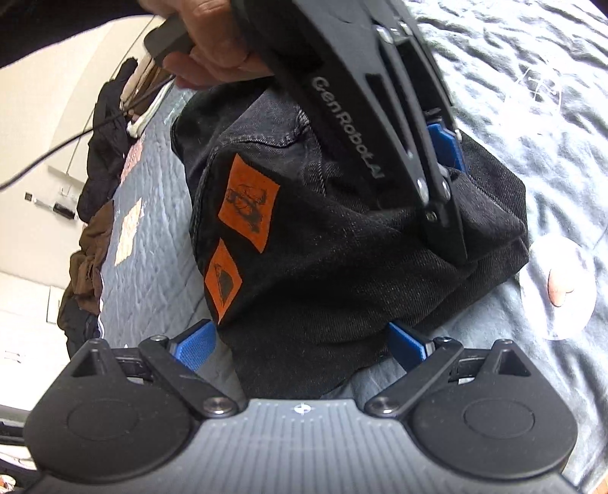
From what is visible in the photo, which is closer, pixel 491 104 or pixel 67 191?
pixel 491 104

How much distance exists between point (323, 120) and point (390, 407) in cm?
7.6

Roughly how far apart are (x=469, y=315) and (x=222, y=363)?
10.56 inches

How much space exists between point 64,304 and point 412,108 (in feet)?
5.104

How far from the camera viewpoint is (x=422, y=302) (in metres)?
0.136

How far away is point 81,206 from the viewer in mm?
1123

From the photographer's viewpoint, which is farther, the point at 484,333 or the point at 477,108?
the point at 477,108

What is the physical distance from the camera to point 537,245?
143mm

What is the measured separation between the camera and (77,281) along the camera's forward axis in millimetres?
958

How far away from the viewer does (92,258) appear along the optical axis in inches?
36.92

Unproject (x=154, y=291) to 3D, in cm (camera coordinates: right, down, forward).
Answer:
(-27.4, 6.6, 47.7)

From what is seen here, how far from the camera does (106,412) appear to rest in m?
0.045

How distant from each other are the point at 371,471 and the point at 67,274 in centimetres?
258.3

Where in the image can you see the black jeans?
(342,243)

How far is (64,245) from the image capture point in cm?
159.4

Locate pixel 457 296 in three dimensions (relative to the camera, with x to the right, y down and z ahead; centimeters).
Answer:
(9.4, 2.4, 15.0)

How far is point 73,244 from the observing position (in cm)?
163.4
